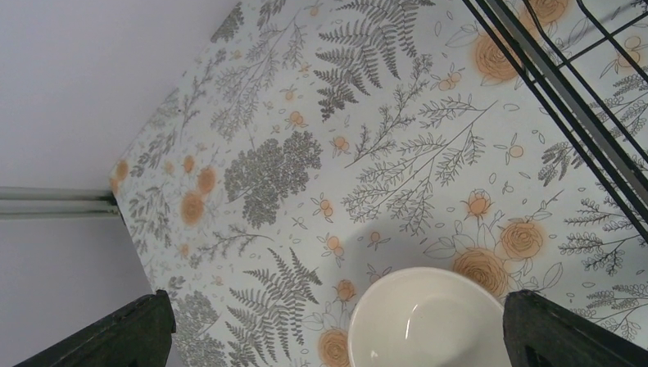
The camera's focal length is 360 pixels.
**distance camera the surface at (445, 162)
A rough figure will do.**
~29 cm

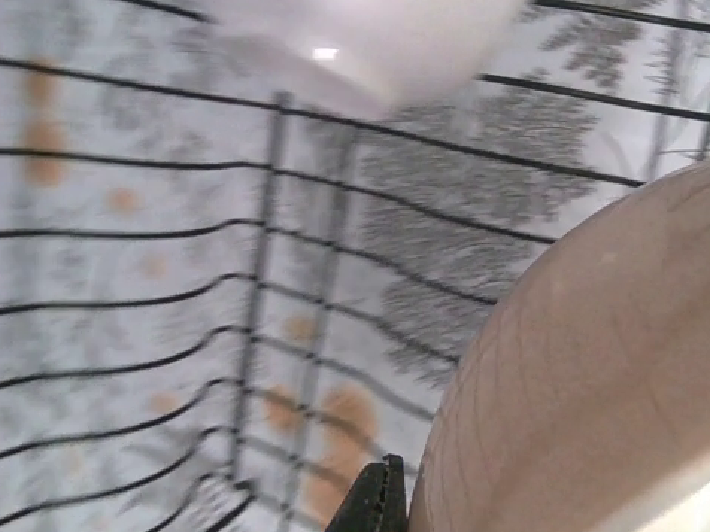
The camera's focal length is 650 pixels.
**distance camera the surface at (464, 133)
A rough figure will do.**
~27 cm

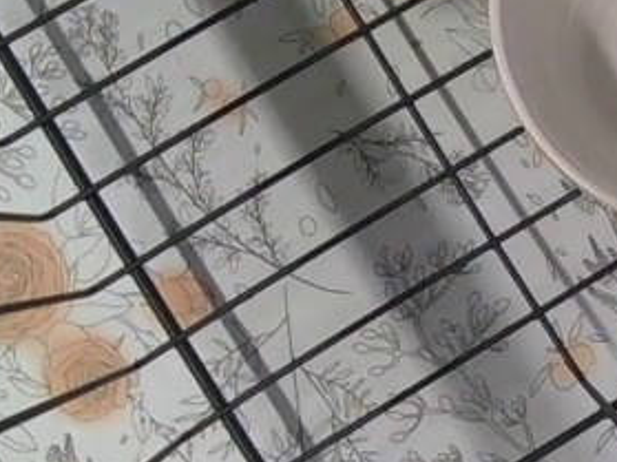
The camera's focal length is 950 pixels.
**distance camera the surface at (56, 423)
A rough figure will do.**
~34 cm

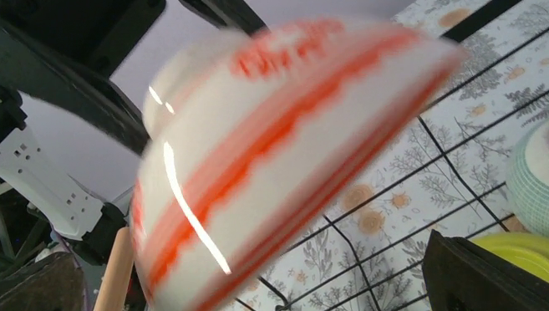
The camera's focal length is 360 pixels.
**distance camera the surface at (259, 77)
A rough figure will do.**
~7 cm

